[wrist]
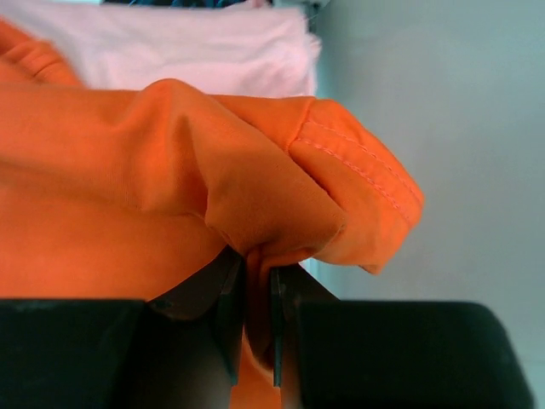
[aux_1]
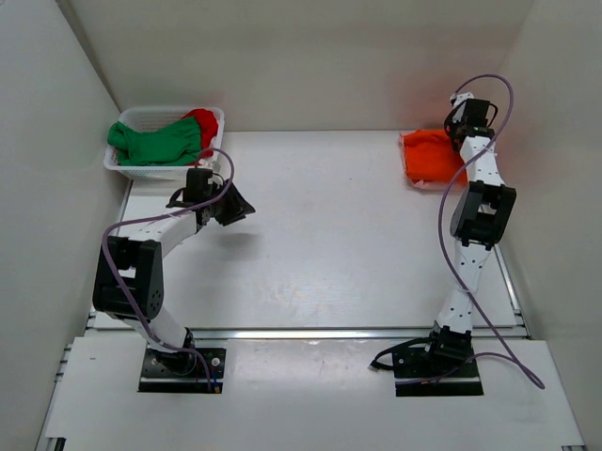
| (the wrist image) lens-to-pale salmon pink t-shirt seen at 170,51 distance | 20 cm |
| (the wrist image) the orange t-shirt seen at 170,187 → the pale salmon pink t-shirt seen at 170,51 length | 11 cm |
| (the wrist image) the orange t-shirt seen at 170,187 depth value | 13 cm |
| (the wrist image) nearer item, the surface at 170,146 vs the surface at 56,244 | the surface at 170,146 |
